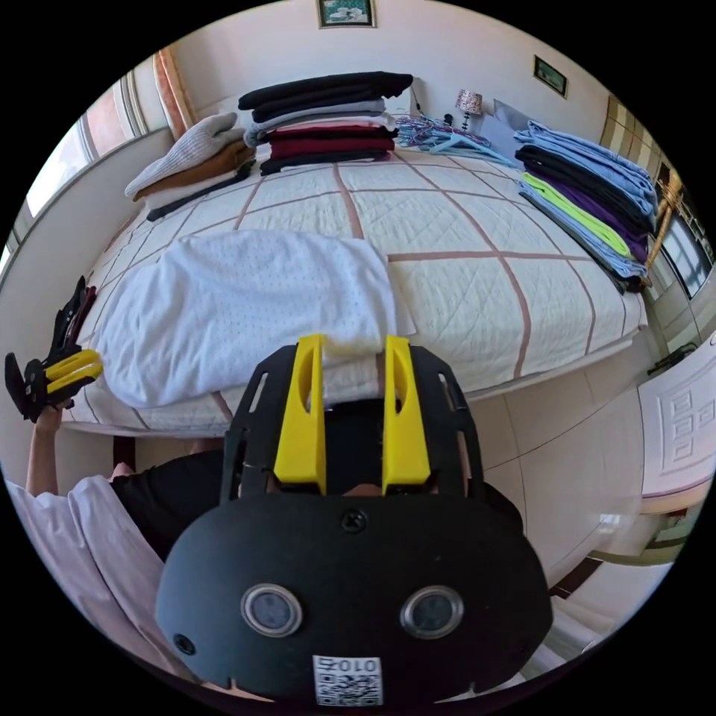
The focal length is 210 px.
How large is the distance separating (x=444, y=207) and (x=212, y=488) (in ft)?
1.557

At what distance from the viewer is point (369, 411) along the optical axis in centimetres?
20.1

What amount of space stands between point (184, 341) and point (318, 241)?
0.175 meters

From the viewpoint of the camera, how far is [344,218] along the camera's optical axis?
9.19 inches

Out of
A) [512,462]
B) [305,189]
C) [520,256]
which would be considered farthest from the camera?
[512,462]

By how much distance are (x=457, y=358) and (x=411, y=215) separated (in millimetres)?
205

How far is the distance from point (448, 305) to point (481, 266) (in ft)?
0.269

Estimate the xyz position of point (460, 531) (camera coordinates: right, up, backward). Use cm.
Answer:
(2.7, -4.4, -4.1)

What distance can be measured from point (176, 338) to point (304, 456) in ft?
0.698

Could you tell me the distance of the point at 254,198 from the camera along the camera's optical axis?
0.298 meters

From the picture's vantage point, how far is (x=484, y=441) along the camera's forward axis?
649 millimetres

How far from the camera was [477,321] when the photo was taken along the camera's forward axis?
0.622 ft

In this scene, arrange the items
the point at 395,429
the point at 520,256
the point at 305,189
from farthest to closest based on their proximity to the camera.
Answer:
1. the point at 305,189
2. the point at 520,256
3. the point at 395,429

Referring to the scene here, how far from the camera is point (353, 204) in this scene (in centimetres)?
25.0

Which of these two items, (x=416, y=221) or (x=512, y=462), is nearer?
(x=416, y=221)

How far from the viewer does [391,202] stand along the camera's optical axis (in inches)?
10.06

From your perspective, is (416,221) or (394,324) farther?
(416,221)

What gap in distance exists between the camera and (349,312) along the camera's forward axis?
0.172m

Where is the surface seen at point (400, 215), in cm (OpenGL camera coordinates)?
(5.8, 20.3, -23.9)

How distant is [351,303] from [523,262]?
0.250 m

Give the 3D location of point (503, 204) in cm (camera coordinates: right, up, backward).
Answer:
(29.1, 32.0, -27.9)

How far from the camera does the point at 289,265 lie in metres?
0.187

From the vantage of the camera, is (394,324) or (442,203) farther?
(442,203)
